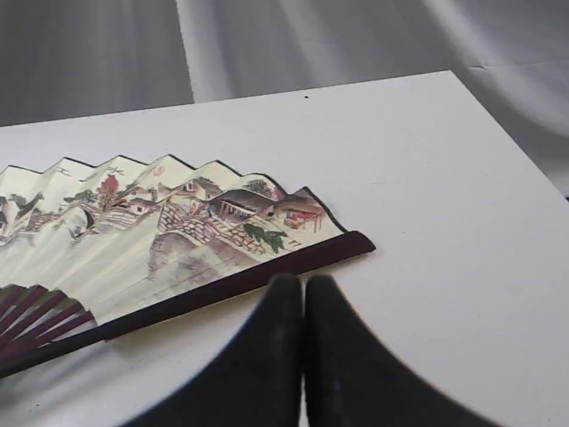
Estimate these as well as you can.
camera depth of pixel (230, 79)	1.31 m
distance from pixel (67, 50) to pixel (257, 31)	0.47 m
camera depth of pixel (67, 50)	1.31 m
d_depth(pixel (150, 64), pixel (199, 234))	0.87 m
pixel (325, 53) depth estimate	1.25 m
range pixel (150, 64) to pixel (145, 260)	0.99 m
